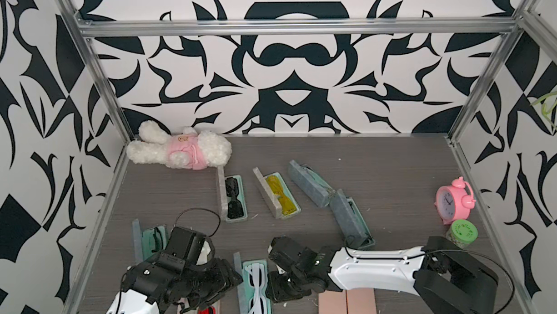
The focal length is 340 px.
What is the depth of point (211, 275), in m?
0.706
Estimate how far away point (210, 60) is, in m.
1.041
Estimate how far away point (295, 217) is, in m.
1.017
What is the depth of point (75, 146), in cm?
97.1
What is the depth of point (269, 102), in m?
1.158
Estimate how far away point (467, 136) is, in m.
1.220
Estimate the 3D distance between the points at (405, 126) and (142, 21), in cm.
92.1
